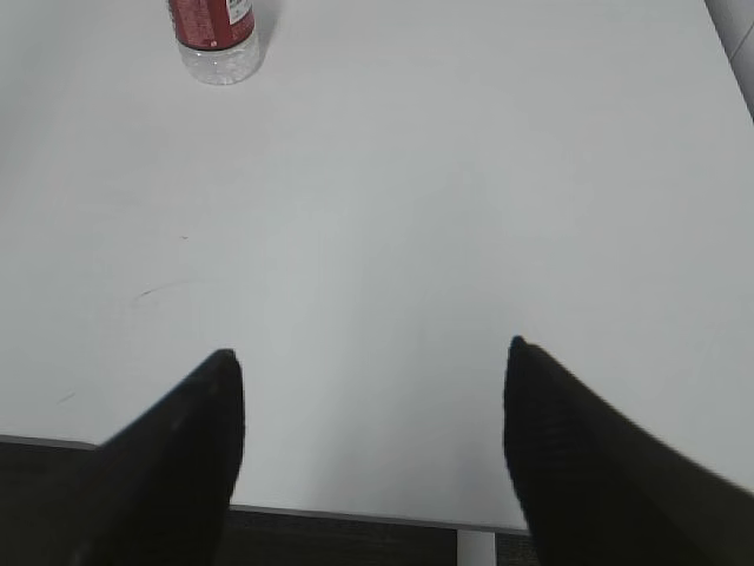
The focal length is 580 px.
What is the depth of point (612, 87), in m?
0.472
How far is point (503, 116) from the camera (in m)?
0.452
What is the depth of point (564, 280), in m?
0.368
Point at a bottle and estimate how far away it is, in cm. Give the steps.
Position in the image: (216, 30)
Edges: (178, 42), (258, 42)
Span in the image = 258 − 178 = 80 px
Real span ≈ 6.0 cm
Depth = focal length × real span ÷ span in the image = 580 × 6.0 ÷ 80 = 43.5 cm
